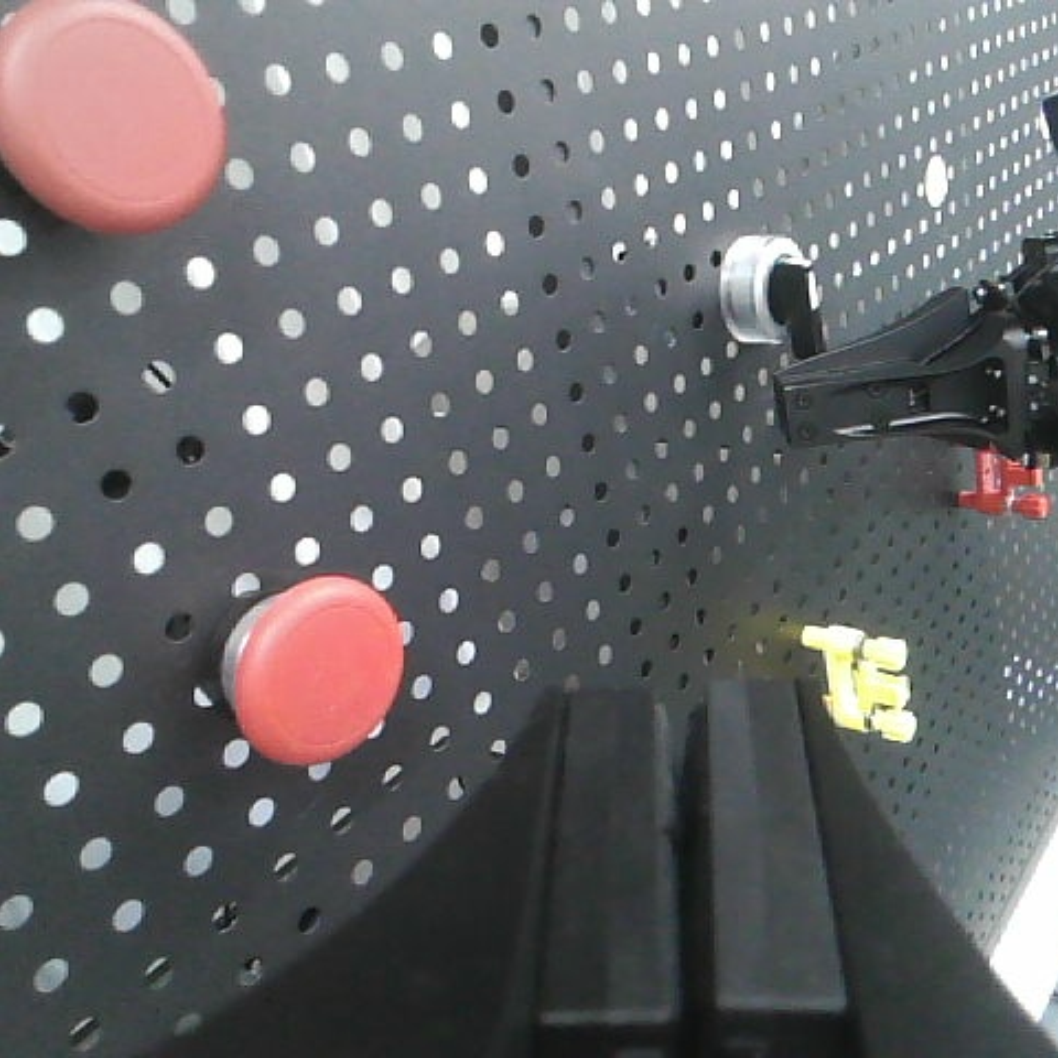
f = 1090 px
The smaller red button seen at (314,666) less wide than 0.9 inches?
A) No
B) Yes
A

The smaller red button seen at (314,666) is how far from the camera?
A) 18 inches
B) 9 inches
B

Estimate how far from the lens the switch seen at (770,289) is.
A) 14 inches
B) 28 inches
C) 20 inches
A

